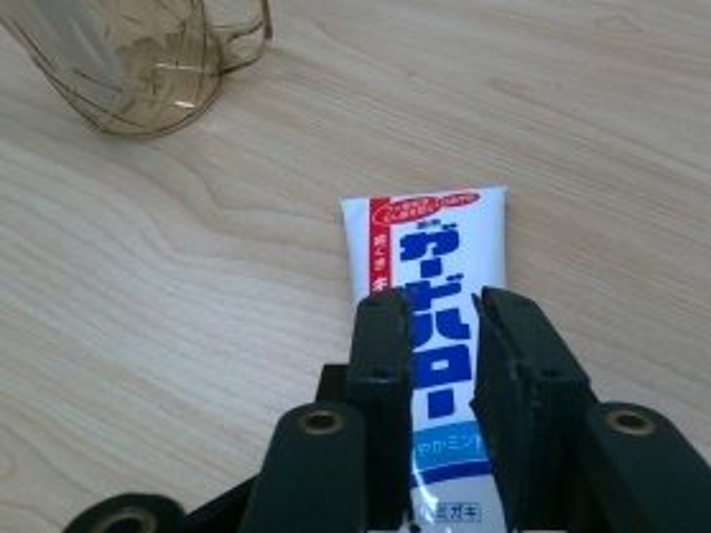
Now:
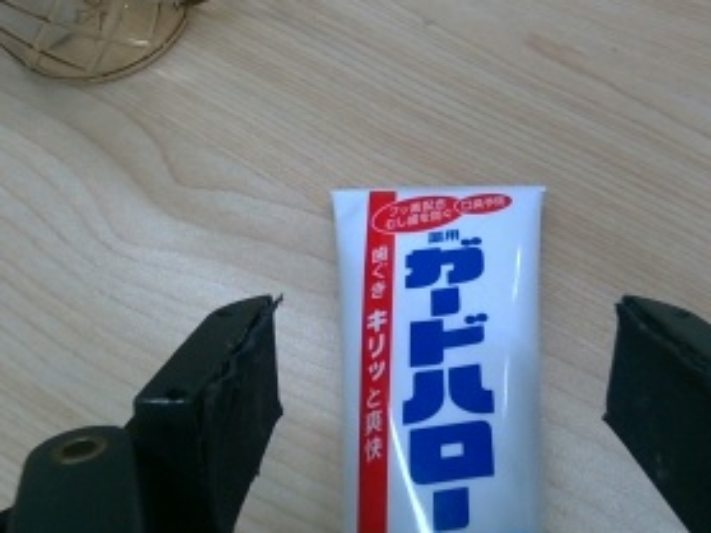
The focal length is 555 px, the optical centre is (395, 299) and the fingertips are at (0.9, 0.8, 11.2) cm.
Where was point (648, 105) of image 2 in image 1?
[587, 123]
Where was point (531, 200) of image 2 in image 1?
[495, 195]
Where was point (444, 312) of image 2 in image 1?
[430, 275]
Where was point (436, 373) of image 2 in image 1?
[426, 316]
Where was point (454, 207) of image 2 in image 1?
[436, 203]
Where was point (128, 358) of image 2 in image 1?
[188, 338]
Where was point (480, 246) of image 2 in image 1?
[456, 228]
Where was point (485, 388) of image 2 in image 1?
[463, 323]
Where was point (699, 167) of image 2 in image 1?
[630, 165]
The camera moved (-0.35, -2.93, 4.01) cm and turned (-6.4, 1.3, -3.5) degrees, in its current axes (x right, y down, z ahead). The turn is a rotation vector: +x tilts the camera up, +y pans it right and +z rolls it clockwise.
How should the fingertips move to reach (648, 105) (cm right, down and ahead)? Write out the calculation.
In image 1: (587, 123)
Lens distortion: small
Corrected for the turn = (587, 123) rotated by (6.4, -1.3, 3.5) degrees = (593, 66)
Disparity in x = 593 - 648 = -55 px
Pixels from centre = 593 - 395 = 198 px
Depth = (focal length * move right - pixels from centre * move ahead) / disparity = (555 * (-0.35) - 198 * 4.01) / (-55) = (-194.25 - 793.98) / (-55) = -988.23 / (-55) = 18.0 cm
Right of the camera = (x - centre x) * depth / focal length = (648 - 395) * 18.0 / 555 = 8.2 cm
Down from the camera = (y - centre y) * depth / focal length = (105 - 299) * 18.0 / 555 = -6.3 cm
Offset = (right, down, depth) - fingertips = (8.2, -6.3, 18.0) - (0.9, 0.8, 11.2) = (7.3, -7.1, 6.8) cm
Is that point where the fingertips would close? no
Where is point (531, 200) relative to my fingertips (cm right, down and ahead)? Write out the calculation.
In image 1: (495, 195)
Lens distortion: small
Corrected for the turn = (495, 195) rotated by (6.4, -1.3, 3.5) degrees = (493, 136)
Disparity in y = 136 - 200 = -64 px
Pixels from centre = 136 - 299 = -163 px
Depth = (focal length * move down - pixels from centre * move ahead) / disparity = (555 * (-2.93) - (-163) * 4.01) / (-64) = (-1626.15 - (-653.63)) / (-64) = -972.52 / (-64) = 15.2 cm
Right of the camera = (x - centre x) * depth / focal length = (531 - 395) * 15.2 / 555 = 3.7 cm
Down from the camera = (y - centre y) * depth / focal length = (200 - 299) * 15.2 / 555 = -2.7 cm
Offset = (right, down, depth) - fingertips = (3.7, -2.7, 15.2) - (0.9, 0.8, 11.2) = (2.8, -3.5, 4.0) cm
Is that point where the fingertips would close? no
